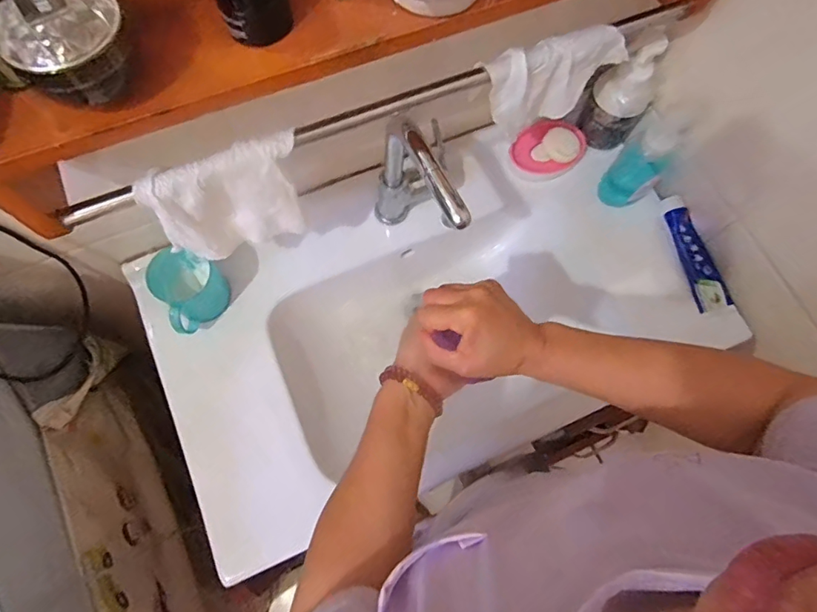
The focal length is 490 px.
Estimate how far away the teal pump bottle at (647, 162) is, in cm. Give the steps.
Opposite edges: (671, 122), (609, 206)
Actual span: about 15.1 cm
Apparent span = sqrt((671 - 609)^2 + (206 - 122)^2) = 104 px
Depth = focal length * actual span / apparent span = 490 * 15.1 / 104 = 71.1 cm
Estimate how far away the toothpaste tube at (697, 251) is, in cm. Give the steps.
Opposite edges: (669, 196), (717, 310)
Actual span: about 18.6 cm
Apparent span = sqrt((717 - 669)^2 + (310 - 196)^2) = 124 px
Depth = focal length * actual span / apparent span = 490 * 18.6 / 124 = 73.5 cm
